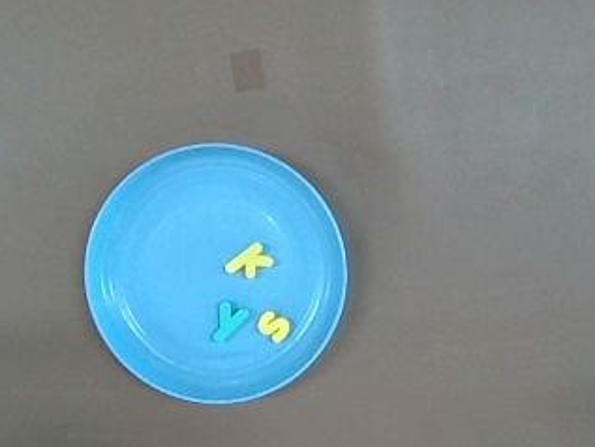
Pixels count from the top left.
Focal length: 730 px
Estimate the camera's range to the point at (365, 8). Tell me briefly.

I'd say 22.2 inches.

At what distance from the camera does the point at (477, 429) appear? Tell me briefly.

22.8 inches or so.

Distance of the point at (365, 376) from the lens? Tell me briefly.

About 22.7 inches.

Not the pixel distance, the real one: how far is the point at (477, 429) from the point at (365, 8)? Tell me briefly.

The distance is about 13.5 inches.

